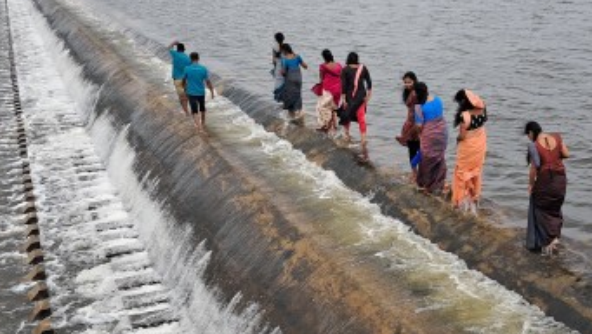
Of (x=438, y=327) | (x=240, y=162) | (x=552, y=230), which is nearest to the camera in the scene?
(x=438, y=327)

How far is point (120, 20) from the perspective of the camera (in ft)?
158

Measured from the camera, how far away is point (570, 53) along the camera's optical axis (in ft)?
92.1

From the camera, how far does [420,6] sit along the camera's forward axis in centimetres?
4871

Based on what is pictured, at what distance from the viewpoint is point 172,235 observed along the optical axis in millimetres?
12129

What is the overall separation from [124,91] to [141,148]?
5.32m

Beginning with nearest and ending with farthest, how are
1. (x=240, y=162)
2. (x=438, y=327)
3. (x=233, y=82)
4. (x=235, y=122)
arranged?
(x=438, y=327) < (x=240, y=162) < (x=235, y=122) < (x=233, y=82)

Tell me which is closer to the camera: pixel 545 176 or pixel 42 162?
pixel 545 176

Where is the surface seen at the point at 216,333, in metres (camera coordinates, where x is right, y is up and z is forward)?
(-1.01, -2.12, 9.38)

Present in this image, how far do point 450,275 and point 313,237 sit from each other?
2.02 m

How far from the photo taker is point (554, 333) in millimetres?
7338

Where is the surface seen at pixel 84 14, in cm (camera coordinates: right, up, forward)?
(-1235, 893, 4467)

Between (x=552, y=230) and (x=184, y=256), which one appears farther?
(x=184, y=256)

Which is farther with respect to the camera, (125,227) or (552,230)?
(125,227)

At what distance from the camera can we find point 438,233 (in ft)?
33.3

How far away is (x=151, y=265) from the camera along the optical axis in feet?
40.0

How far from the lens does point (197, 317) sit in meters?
9.98

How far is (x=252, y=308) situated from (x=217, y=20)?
136 feet

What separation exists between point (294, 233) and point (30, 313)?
4.02 meters

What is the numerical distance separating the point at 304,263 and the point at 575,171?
8194mm

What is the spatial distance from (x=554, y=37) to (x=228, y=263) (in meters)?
26.4

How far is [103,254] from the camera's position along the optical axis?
12.7 m

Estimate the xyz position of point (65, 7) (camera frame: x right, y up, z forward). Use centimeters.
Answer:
(-1415, 981, 4708)
